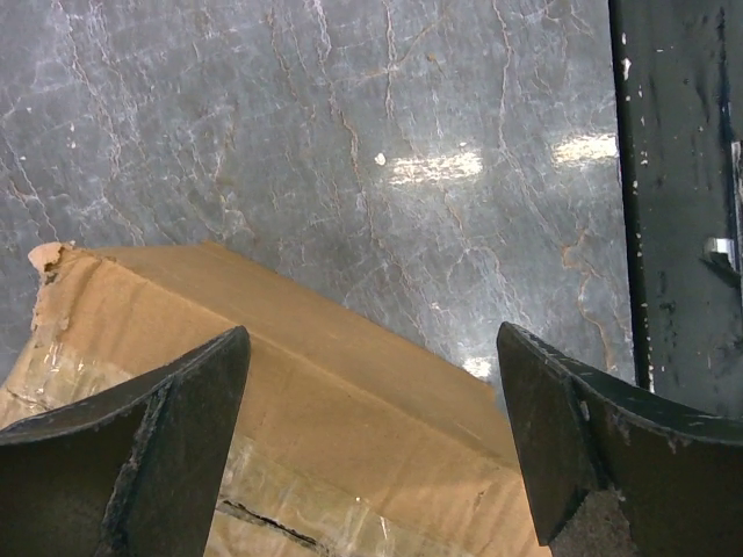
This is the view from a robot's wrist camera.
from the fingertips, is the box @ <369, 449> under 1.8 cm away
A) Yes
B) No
B)
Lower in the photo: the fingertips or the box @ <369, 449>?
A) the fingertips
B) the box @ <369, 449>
B)
